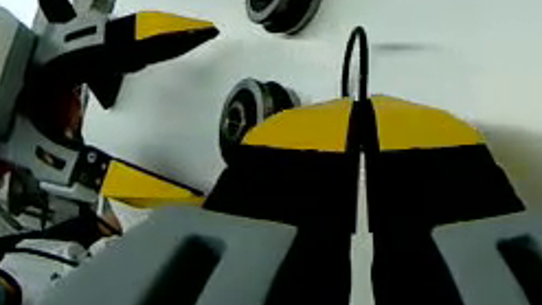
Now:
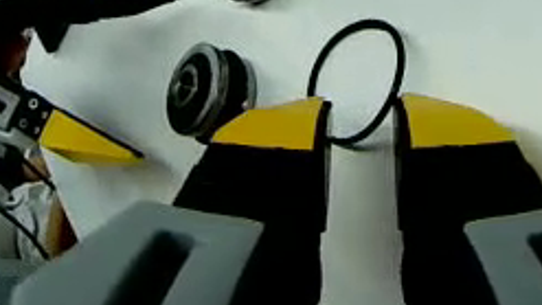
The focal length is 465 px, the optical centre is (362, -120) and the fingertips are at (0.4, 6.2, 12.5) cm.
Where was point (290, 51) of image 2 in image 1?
[327, 76]
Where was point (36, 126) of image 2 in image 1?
[96, 178]
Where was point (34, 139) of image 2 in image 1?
[96, 190]
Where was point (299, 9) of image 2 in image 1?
[332, 35]
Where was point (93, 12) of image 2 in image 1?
[139, 60]
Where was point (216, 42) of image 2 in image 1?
[258, 76]
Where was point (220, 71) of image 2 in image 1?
[265, 103]
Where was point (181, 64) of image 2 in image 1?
[228, 101]
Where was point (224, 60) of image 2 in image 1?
[268, 92]
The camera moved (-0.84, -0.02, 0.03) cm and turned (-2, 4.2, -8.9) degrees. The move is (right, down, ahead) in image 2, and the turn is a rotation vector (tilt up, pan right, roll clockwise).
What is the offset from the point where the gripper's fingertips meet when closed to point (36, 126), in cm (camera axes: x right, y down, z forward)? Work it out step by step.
Match in image 1: (96, 178)
Lens distortion: too large to triangulate
Depth ≈ 15.9 cm
Right of the camera ≈ -15.7 cm
Down from the camera ≈ 11.8 cm
From the fingertips = (right, down, depth) - fingertips = (-15.7, 11.8, 15.9) - (0.4, 6.2, 12.5) = (-16.1, 5.6, 3.4) cm
Would closing now pinch that exact spot? no
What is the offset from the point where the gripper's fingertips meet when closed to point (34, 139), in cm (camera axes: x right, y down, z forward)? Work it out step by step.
Match in image 1: (96, 190)
Lens distortion: too large to triangulate
Depth ≈ 15.7 cm
Right of the camera ≈ -15.9 cm
Down from the camera ≈ 12.6 cm
From the fingertips = (right, down, depth) - fingertips = (-15.9, 12.6, 15.7) - (0.4, 6.2, 12.5) = (-16.3, 6.4, 3.2) cm
Would closing now pinch that exact spot? no
